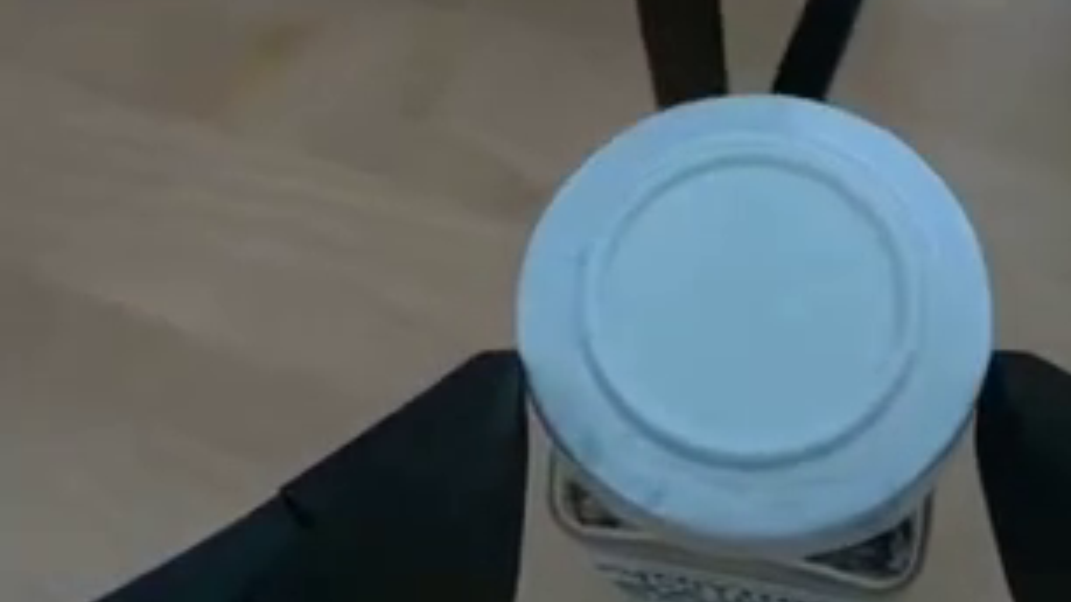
the white cap at [757, 320], width
(Unit: cm) 4.4
